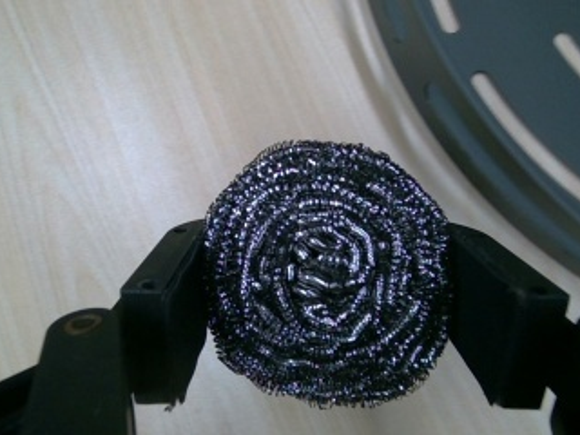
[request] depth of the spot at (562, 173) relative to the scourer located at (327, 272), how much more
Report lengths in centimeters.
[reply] 8.7
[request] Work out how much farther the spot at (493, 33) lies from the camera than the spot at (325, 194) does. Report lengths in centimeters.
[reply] 9.0
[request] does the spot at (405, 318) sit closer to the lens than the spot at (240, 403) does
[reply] yes
